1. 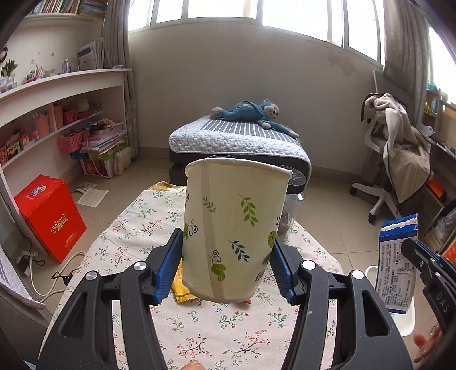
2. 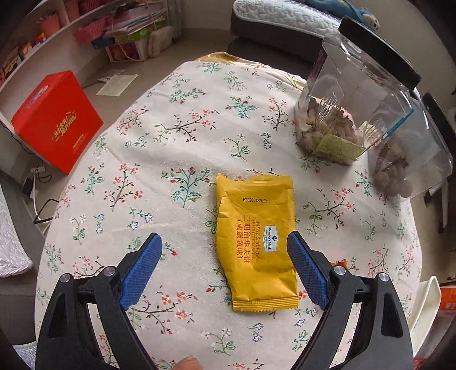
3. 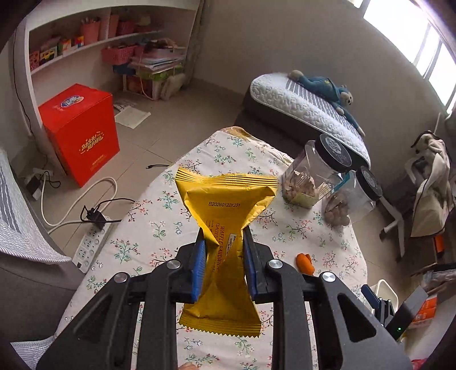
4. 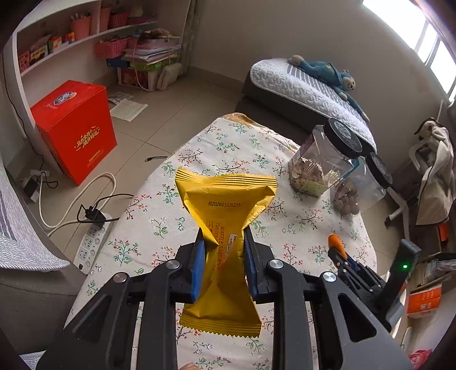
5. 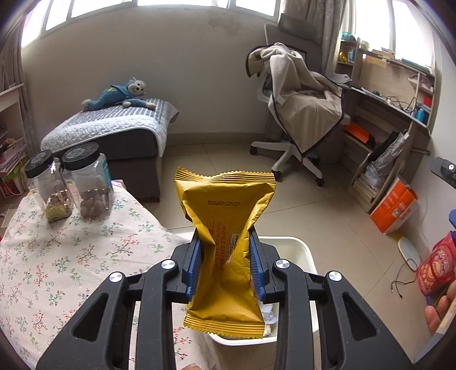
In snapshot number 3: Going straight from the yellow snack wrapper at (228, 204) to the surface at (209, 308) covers 7.0 cm.
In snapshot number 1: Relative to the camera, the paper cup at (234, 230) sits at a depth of 8.7 cm.
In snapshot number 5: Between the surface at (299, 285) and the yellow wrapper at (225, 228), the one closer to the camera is the surface at (299, 285).
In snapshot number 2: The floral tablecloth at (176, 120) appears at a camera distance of 20.8 cm.
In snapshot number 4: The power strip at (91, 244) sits 39.4 cm from the camera.
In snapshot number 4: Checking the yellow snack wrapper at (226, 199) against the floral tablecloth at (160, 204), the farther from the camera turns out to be the floral tablecloth.
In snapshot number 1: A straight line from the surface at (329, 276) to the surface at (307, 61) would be 126.8 cm long.
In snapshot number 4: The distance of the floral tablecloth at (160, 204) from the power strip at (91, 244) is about 34.0 cm.
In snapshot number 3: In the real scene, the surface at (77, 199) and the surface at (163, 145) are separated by 44.6 cm, point to point.
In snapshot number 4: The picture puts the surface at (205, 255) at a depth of 10.1 cm.
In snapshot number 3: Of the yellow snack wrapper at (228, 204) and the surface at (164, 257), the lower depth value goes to the yellow snack wrapper at (228, 204).
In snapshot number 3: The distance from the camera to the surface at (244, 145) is 45.9 cm.
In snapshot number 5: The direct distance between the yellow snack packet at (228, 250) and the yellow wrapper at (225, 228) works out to 1.5 cm.
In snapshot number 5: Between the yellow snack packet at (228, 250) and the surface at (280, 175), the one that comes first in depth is the yellow snack packet at (228, 250).
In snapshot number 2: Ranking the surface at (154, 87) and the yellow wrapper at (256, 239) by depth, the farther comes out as the surface at (154, 87).
